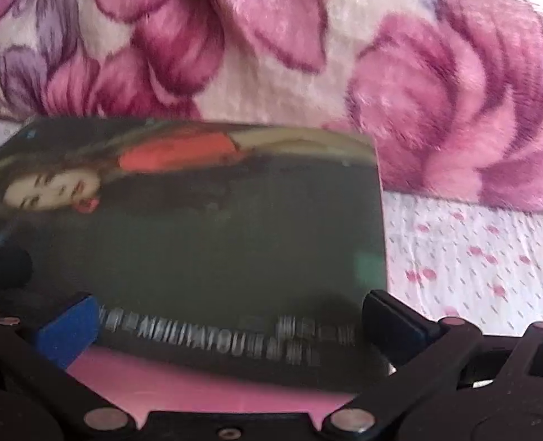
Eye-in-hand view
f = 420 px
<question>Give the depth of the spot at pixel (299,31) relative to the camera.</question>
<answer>39.8 cm</answer>
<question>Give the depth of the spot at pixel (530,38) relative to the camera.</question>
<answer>33.1 cm</answer>
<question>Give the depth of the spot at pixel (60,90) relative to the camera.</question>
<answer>53.6 cm</answer>
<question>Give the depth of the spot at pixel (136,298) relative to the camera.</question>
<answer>14.9 cm</answer>
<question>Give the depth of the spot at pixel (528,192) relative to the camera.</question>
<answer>34.5 cm</answer>
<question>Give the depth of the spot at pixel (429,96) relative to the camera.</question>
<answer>39.2 cm</answer>
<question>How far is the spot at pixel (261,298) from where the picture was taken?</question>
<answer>15.1 cm</answer>
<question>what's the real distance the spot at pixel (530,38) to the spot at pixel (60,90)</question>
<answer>61.4 cm</answer>
